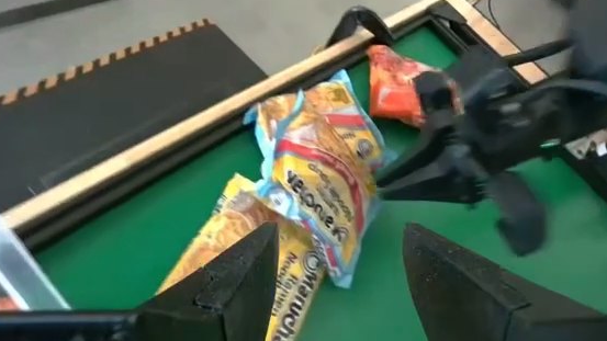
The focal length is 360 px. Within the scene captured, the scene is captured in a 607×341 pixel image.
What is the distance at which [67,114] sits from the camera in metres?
1.146

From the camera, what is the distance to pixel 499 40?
649mm

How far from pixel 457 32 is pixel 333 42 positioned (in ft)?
0.780

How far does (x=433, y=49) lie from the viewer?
57.4 cm

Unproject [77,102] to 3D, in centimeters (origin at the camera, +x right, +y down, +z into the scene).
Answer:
(-74.5, -22.4, 117.7)

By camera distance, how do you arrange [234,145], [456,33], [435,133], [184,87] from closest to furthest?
1. [435,133]
2. [234,145]
3. [456,33]
4. [184,87]

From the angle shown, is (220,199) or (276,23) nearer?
(220,199)

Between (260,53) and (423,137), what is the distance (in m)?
1.433

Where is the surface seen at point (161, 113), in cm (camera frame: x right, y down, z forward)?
(-49.4, -19.9, 124.7)

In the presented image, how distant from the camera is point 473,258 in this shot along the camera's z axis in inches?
3.08

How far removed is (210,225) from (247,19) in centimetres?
162.2

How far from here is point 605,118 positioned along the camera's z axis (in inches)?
10.38

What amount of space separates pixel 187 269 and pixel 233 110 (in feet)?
0.580

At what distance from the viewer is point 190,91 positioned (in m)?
1.335

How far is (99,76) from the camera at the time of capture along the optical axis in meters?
1.253

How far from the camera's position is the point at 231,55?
4.902 feet

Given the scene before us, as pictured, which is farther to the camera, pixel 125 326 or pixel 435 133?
pixel 435 133

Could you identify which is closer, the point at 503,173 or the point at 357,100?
the point at 503,173

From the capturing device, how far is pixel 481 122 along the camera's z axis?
0.867ft

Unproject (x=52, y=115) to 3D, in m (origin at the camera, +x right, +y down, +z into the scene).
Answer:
(-0.796, -0.174, 1.131)

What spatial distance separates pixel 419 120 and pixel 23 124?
1197 mm

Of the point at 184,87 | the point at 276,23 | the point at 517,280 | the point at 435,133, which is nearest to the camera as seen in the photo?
the point at 517,280

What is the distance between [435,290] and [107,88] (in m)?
1.390
